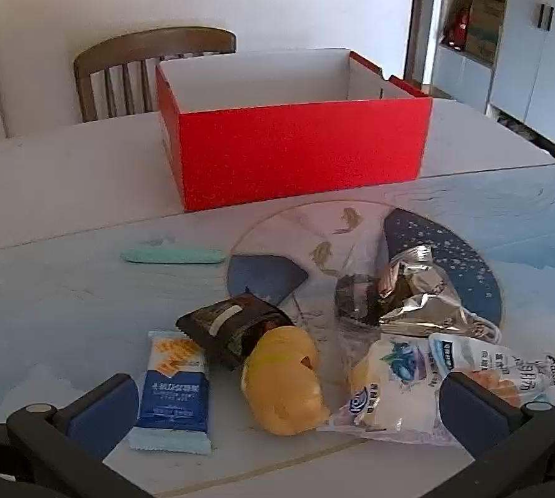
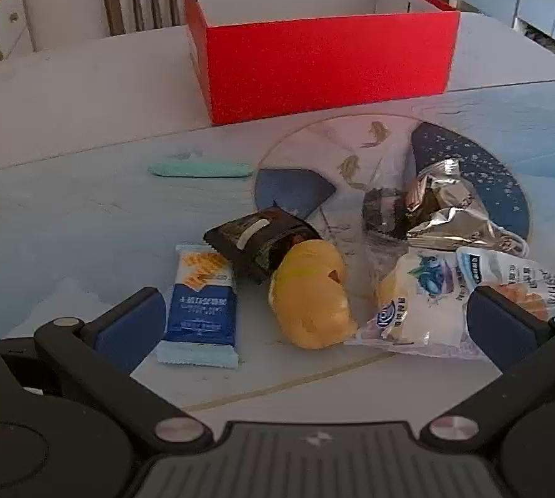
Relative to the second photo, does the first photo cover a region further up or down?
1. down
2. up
2
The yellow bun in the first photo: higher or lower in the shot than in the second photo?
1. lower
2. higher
1
